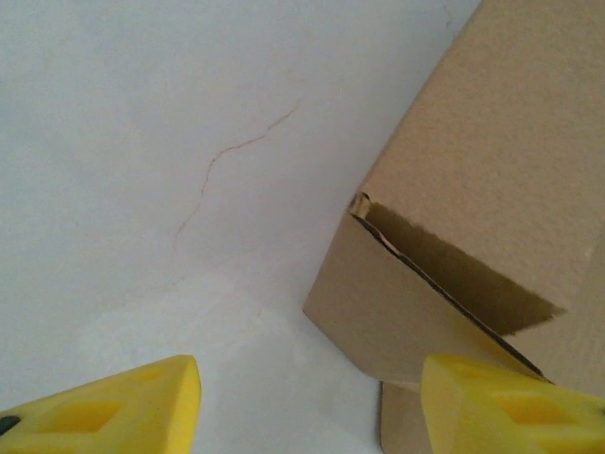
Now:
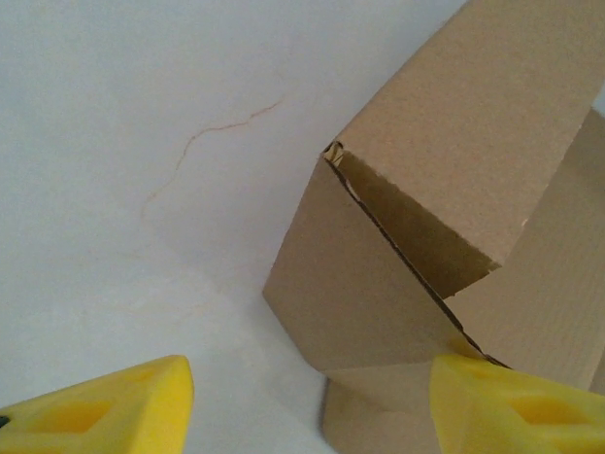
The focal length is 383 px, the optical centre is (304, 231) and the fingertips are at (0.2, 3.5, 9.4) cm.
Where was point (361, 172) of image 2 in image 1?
[393, 221]
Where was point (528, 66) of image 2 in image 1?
[570, 58]
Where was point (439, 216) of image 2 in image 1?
[488, 263]
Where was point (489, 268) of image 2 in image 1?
[553, 313]
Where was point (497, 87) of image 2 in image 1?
[536, 92]
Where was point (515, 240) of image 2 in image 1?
[581, 276]
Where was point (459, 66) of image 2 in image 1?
[488, 74]
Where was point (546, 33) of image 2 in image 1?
[586, 13]
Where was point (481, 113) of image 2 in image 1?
[520, 127]
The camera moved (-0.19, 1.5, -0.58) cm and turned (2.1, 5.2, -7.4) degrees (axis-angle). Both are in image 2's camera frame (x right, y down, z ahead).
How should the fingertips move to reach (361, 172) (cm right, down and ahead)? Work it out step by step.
Match in image 1: (393, 221)
Lens distortion: small
Without the rotation = (393, 221) rotated by (-2.1, -5.2, 7.4) degrees = (357, 244)
Parallax in y = 244 - 172 = 72 px
Pixels from centre = 244 - 231 = 13 px
Depth = (focal length · move down - pixels from centre · move ahead) / parallax = (383 · 1.5 - 13 · (-0.58)) / 72 = (574.5 - (-7.54)) / 72 = 582.04 / 72 = 8.1 cm
Right of the camera = (x - centre x) · depth / focal length = (361 - 304) · 8.1 / 383 = 1.2 cm
Down from the camera = (y - centre y) · depth / focal length = (172 - 231) · 8.1 / 383 = -1.2 cm
Offset = (right, down, depth) - fingertips = (1.2, -1.2, 8.1) - (0.2, 3.5, 9.4) = (1.0, -4.7, -1.3) cm
Is that point where the fingertips would close? no
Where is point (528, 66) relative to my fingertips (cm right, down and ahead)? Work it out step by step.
Match in image 1: (570, 58)
Lens distortion: small
Without the rotation = (570, 58) rotated by (-2.1, -5.2, 7.4) degrees = (536, 115)
Parallax in y = 115 - 66 = 49 px
Pixels from centre = 115 - 231 = -116 px
Depth = (focal length · move down - pixels from centre · move ahead) / parallax = (383 · 1.5 - (-116) · (-0.58)) / 49 = (574.5 - 67.28) / 49 = 507.22 / 49 = 10.4 cm
Right of the camera = (x - centre x) · depth / focal length = (528 - 304) · 10.4 / 383 = 6.1 cm
Down from the camera = (y - centre y) · depth / focal length = (66 - 231) · 10.4 / 383 = -4.5 cm
Offset = (right, down, depth) - fingertips = (6.1, -4.5, 10.4) - (0.2, 3.5, 9.4) = (5.9, -8.0, 1.0) cm
Is that point where the fingertips would close? no
